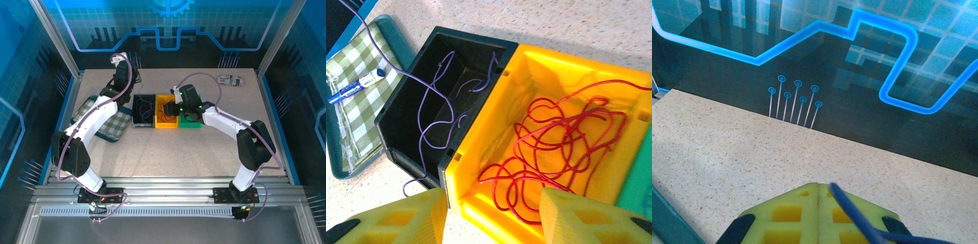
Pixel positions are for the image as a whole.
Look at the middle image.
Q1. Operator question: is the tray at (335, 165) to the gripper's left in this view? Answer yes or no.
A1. Yes.

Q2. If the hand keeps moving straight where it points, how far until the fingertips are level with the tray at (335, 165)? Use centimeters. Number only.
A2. 19.2

